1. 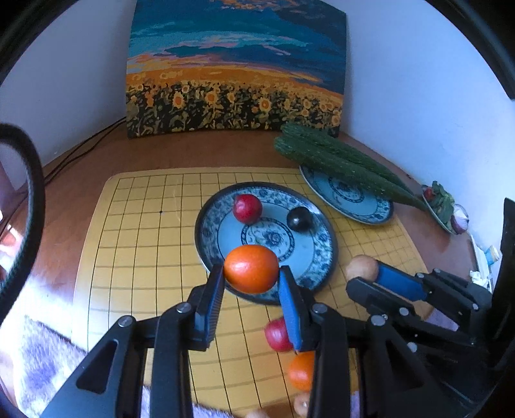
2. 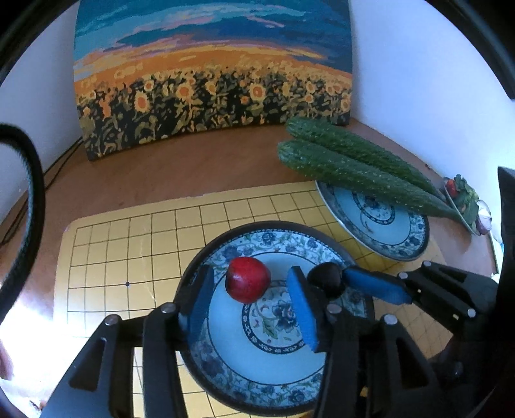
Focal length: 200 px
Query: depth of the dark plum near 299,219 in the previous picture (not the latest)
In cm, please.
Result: The camera is 19.9 cm from the dark plum near 299,219 in the previous picture (not the latest).
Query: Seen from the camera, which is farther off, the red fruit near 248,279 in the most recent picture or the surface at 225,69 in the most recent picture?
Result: The surface at 225,69 in the most recent picture, I'd say.
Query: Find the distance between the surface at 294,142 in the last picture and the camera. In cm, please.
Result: Close to 17.2 cm.
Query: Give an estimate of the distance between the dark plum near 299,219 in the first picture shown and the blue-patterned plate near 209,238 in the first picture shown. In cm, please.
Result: Somewhere around 9.3 cm.
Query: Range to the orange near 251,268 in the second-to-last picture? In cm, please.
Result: 10.8 cm from the camera.
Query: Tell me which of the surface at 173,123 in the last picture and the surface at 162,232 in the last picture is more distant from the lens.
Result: The more distant is the surface at 173,123 in the last picture.
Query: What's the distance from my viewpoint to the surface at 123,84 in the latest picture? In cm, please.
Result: Somewhere near 18.0 cm.
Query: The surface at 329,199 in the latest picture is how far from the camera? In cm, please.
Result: About 18.5 cm from the camera.
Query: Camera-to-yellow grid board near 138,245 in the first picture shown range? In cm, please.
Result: Around 17.6 cm.
